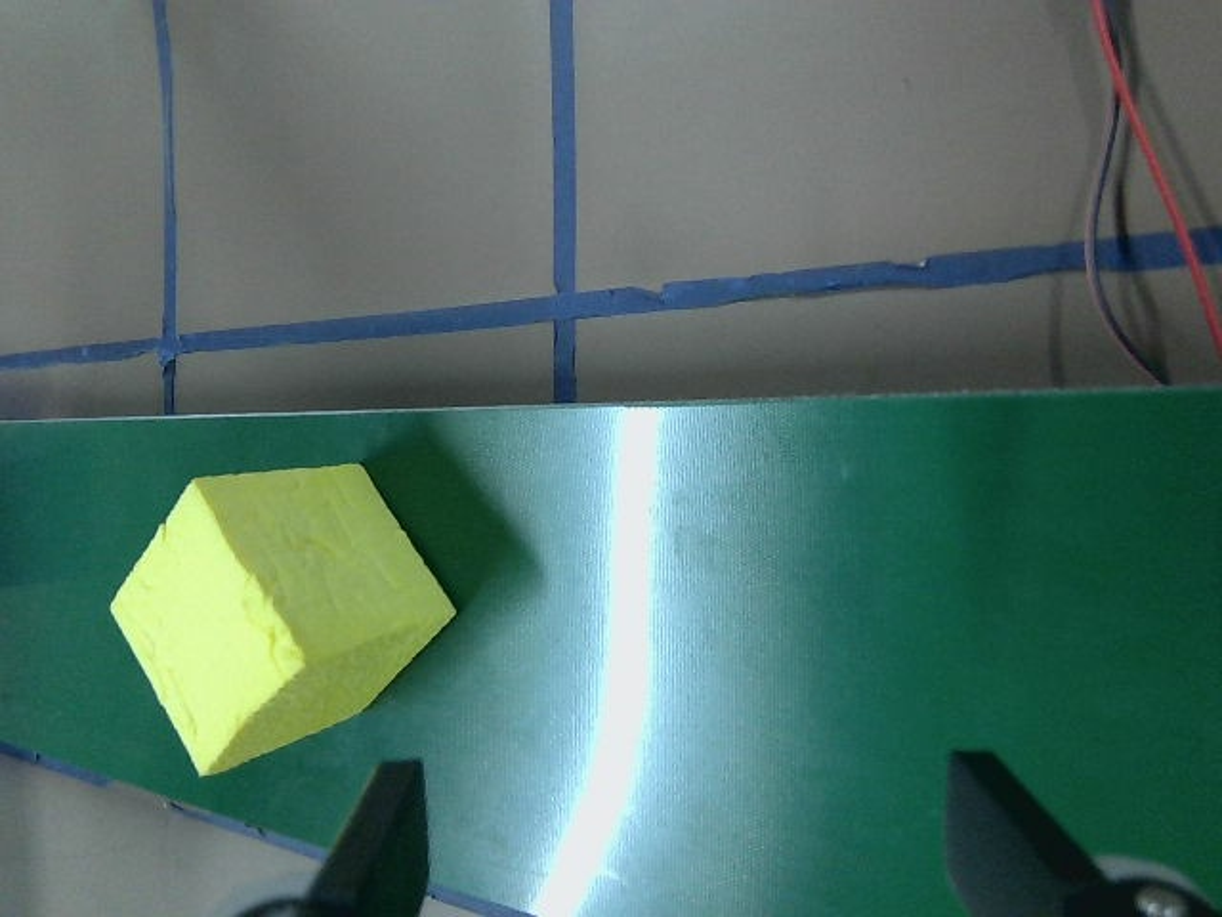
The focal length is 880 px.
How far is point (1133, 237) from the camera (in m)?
0.242
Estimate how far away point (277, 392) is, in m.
0.416
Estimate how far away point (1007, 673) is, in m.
0.196
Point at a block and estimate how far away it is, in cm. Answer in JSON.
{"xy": [277, 600], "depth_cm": 23.5}
